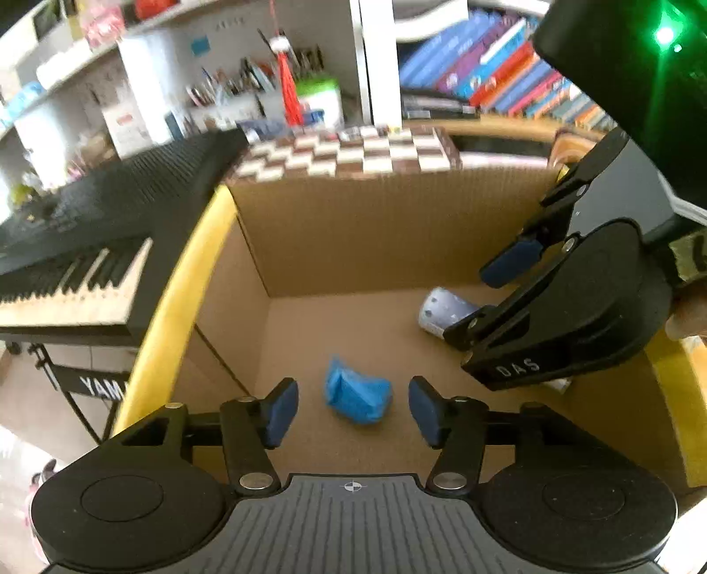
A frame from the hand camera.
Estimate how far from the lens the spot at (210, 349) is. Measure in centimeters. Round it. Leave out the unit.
17
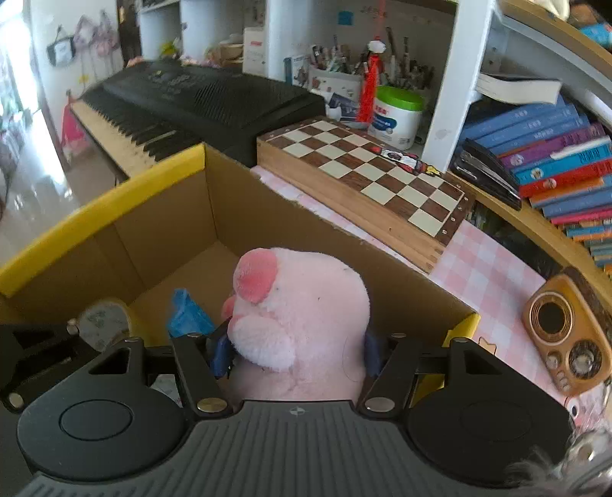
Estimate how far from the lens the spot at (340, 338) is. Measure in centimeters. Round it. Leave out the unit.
10
